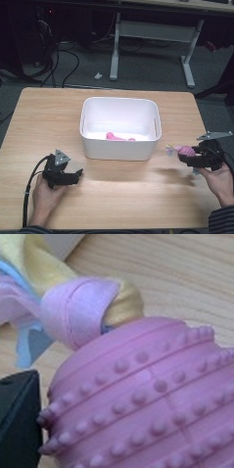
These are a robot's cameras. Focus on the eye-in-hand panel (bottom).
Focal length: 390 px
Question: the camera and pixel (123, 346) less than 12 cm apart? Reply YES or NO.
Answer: YES

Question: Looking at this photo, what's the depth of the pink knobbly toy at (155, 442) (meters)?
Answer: About 0.078 m

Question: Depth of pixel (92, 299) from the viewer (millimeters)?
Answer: About 96 mm

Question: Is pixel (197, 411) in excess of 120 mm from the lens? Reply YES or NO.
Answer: NO

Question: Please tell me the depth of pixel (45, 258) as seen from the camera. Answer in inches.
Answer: About 4.5 in

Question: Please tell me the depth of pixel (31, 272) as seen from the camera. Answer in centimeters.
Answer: About 11.0 cm

